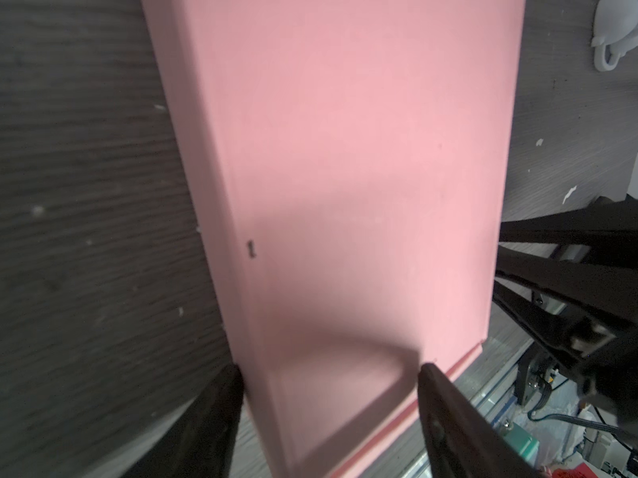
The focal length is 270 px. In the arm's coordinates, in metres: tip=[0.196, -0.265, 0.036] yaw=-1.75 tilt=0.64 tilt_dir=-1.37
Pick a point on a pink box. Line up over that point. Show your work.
Pink box: pixel (340, 108)
Spot straight below the gripper: (325, 382)
Offset right in the picture ≈ -0.003 m
Offset up in the picture ≈ 0.083 m
Picture right, in the arm's axes = (cos(yaw), sin(yaw)) = (cos(-1.75), sin(-1.75)) = (-0.178, -0.984)
Picture up, in the arm's axes = (-sin(yaw), cos(yaw)) = (0.984, -0.178)
Move = offset right · picture right + offset up · picture up = -0.003 · (-0.178, -0.984) + 0.083 · (0.984, -0.178) = (0.082, -0.012) m
Target = tip + move = (0.196, -0.265) + (0.082, -0.012) = (0.278, -0.277) m
Length of the move = √(0.082² + (-0.012)²) = 0.083 m
Lined up before moving (within 0.02 m)? 0.083 ≥ 0.02, so no
